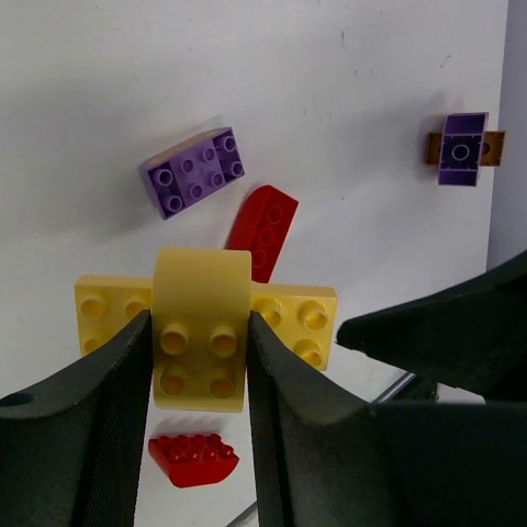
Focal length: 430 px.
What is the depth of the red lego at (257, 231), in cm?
30.8
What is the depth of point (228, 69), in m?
0.266
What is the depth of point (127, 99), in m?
0.233
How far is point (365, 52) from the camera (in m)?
0.333
